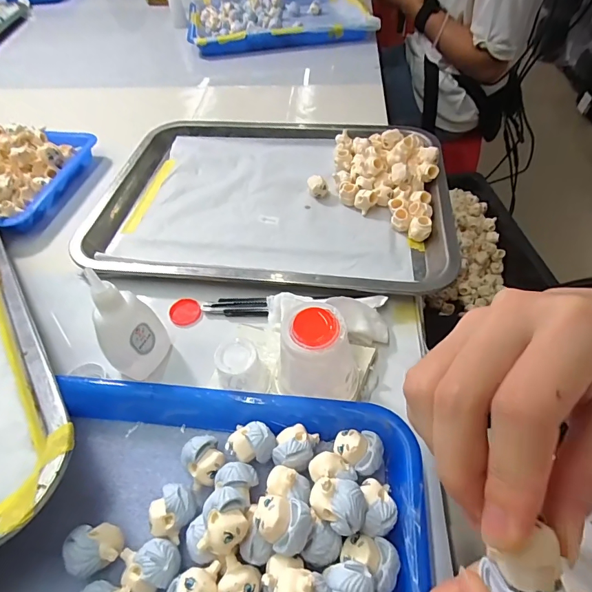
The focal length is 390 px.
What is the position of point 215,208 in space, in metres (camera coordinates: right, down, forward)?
(-0.086, -0.093, 0.418)

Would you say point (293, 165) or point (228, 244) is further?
point (293, 165)

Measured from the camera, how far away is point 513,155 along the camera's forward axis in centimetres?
101.7

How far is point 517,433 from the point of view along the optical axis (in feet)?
0.387

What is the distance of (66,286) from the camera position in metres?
0.355

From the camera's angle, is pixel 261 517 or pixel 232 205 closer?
pixel 261 517

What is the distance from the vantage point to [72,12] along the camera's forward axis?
2.907 feet

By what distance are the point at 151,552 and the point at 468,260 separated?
0.593 m

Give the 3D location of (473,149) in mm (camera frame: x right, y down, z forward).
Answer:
(459, -379, 1013)

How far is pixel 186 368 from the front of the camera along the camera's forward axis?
299 mm

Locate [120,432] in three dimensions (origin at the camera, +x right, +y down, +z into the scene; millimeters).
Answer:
(-116, 90, 260)

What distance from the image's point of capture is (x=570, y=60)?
6.505 ft

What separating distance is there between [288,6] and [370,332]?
748 mm

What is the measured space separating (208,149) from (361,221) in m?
0.221

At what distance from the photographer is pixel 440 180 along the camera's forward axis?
0.401 metres

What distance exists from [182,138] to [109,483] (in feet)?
1.339

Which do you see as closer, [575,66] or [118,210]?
[118,210]

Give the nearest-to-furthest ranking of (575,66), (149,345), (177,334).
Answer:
(149,345), (177,334), (575,66)

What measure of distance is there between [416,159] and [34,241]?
0.411m

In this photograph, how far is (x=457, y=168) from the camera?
1047mm

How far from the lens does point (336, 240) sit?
37.6 centimetres

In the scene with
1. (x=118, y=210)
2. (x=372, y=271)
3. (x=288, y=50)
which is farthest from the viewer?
(x=288, y=50)

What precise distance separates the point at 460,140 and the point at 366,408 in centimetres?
95.1
